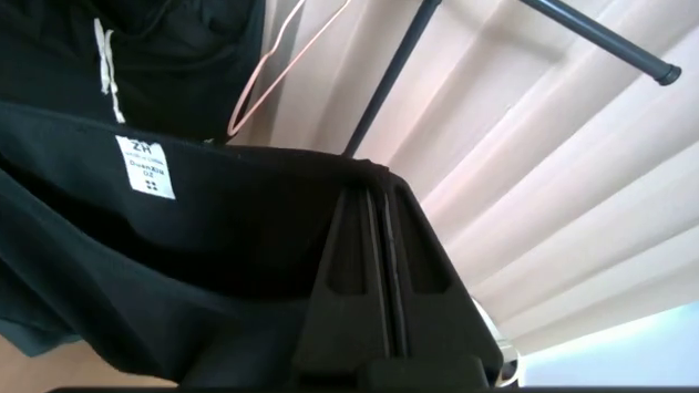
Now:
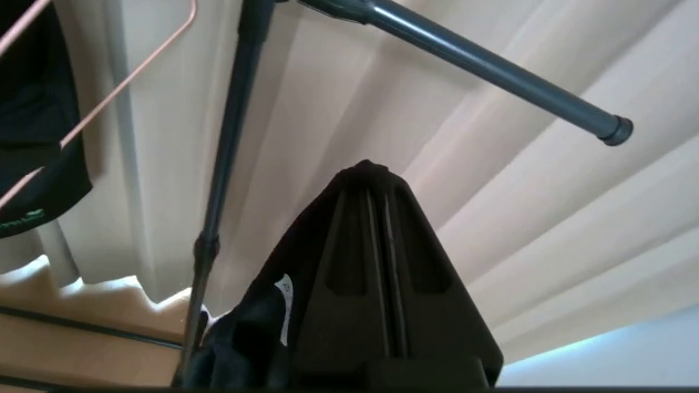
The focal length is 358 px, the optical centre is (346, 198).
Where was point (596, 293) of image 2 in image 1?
[647, 274]
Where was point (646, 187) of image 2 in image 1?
[697, 161]
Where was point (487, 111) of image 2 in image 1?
[564, 85]
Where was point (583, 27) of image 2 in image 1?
[646, 17]
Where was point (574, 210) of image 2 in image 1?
[630, 182]
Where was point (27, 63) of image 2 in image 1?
[240, 28]
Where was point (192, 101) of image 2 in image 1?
[335, 65]
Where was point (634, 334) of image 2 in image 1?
[684, 323]
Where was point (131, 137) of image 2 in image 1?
[278, 94]
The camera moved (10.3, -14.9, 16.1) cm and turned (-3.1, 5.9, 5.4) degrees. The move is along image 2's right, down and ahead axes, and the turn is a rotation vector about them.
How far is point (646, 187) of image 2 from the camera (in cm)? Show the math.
Same point in image 1: (697, 161)
Lens distortion: too large to triangulate
Depth ≈ 56.2 cm
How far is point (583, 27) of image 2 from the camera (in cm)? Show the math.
Same point in image 1: (646, 17)
Lens distortion: too large to triangulate
Depth ≈ 39.1 cm
